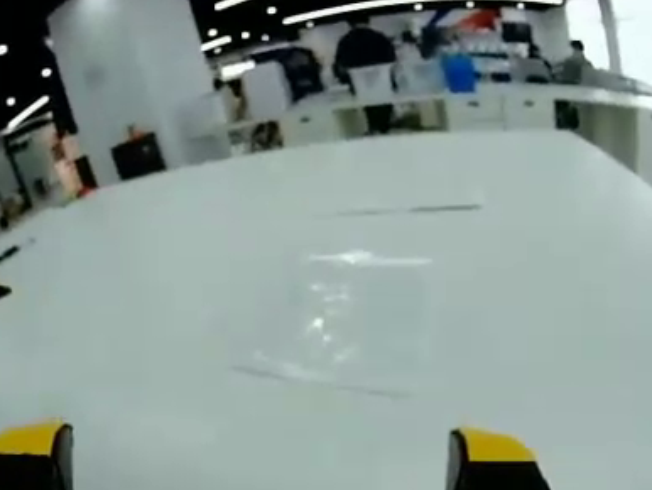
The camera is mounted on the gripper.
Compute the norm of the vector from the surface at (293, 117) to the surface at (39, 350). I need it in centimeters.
roughly 232.8cm

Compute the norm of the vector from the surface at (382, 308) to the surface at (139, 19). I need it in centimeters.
roughly 294.4cm

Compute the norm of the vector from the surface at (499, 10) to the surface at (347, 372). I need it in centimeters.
roughly 739.0cm

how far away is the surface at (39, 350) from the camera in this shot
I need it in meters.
roughly 0.363m

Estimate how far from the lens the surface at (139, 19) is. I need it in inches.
roughly 83.7in

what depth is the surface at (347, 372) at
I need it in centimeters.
roughly 29.4cm

